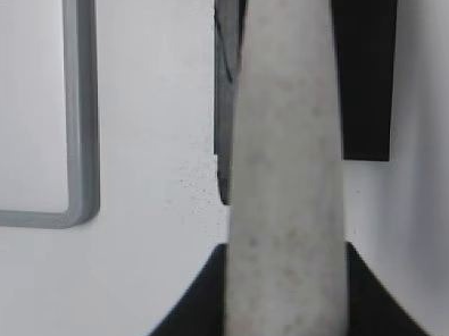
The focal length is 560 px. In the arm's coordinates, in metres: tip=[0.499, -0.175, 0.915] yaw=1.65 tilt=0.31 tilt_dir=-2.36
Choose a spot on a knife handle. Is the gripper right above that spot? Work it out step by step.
Knife handle: pixel (283, 210)
Going straight down, the gripper lands at: (285, 293)
Offset right in the picture ~ 0.006 m
Offset up in the picture ~ 0.027 m
Picture right, in the arm's axes = (cos(yaw), sin(yaw)) = (cos(1.65), sin(1.65)) = (-0.079, 0.997)
Picture up, in the arm's axes = (-sin(yaw), cos(yaw)) = (-0.997, -0.079)
Move = offset right * picture right + offset up * picture up = 0.006 * (-0.079, 0.997) + 0.027 * (-0.997, -0.079) = (-0.027, 0.004) m
Target = tip + move = (0.499, -0.175) + (-0.027, 0.004) = (0.472, -0.171) m
Distance to move = sqrt((-0.027)**2 + 0.004**2) = 0.027 m
Lined up (within 0.02 m)? 0.027 >= 0.02, so no
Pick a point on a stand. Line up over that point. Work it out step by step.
Stand: pixel (368, 51)
Going straight down, the gripper lands at: (285, 293)
Offset right in the picture ~ 0.012 m
Offset up in the picture ~ 0.055 m
Picture right, in the arm's axes = (cos(yaw), sin(yaw)) = (cos(1.65), sin(1.65)) = (-0.079, 0.997)
Picture up, in the arm's axes = (-sin(yaw), cos(yaw)) = (-0.997, -0.079)
Move = offset right * picture right + offset up * picture up = 0.012 * (-0.079, 0.997) + 0.055 * (-0.997, -0.079) = (-0.056, 0.008) m
Target = tip + move = (0.499, -0.175) + (-0.056, 0.008) = (0.443, -0.167) m
Distance to move = sqrt((-0.056)**2 + 0.008**2) = 0.057 m
Lined up to begin with (within 0.02 m)? 0.057 >= 0.02, so no
